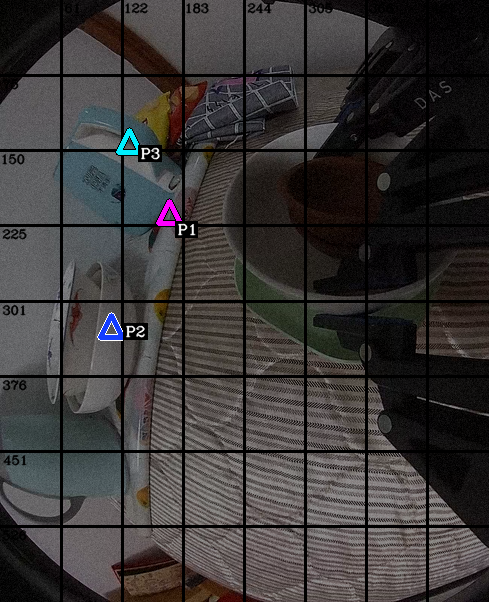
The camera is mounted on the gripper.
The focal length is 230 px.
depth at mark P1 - 26.5 centimetres
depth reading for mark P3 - 19.6 centimetres
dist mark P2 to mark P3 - 22.2 centimetres
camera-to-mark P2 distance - 18.8 centimetres
